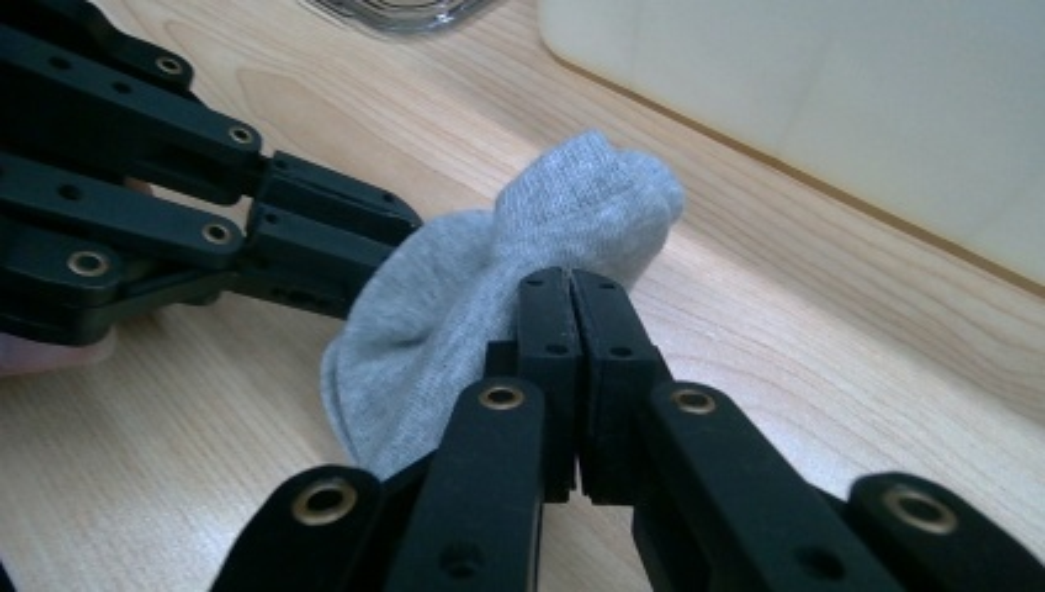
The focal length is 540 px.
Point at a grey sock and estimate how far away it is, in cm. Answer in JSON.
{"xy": [585, 213], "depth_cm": 9.2}
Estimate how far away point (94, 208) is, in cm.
9.2
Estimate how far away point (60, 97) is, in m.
0.106
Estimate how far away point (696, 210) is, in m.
0.170
